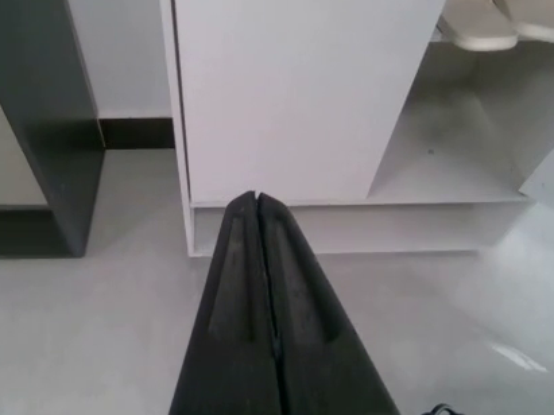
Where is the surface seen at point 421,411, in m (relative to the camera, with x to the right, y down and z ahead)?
(0.207, 0.297, 0.656)

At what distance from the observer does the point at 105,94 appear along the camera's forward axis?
82.1cm

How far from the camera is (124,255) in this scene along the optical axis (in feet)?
2.484

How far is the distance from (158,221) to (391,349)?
0.458 m

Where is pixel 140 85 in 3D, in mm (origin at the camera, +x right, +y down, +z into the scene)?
(-258, -229, 815)

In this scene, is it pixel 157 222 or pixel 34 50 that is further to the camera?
pixel 157 222

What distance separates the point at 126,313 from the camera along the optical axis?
0.690 metres

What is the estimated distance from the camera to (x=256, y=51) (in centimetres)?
48.1

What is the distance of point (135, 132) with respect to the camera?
0.891 metres

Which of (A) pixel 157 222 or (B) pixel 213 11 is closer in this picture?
(B) pixel 213 11

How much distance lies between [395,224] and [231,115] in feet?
1.333

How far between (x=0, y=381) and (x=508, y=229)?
845mm

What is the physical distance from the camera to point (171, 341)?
0.671m

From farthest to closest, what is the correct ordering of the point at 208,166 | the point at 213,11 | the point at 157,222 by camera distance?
the point at 157,222 → the point at 208,166 → the point at 213,11

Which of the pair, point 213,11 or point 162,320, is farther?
point 162,320

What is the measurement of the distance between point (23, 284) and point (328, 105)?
0.574 metres

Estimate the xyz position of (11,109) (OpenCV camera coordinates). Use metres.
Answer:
(-0.318, -0.118, 0.497)

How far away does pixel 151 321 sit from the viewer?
2.255ft

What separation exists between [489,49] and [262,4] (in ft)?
0.876

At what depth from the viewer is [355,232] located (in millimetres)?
798

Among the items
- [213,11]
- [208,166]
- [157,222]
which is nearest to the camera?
[213,11]

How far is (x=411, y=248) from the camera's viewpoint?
2.615 feet

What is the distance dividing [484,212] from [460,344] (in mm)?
235
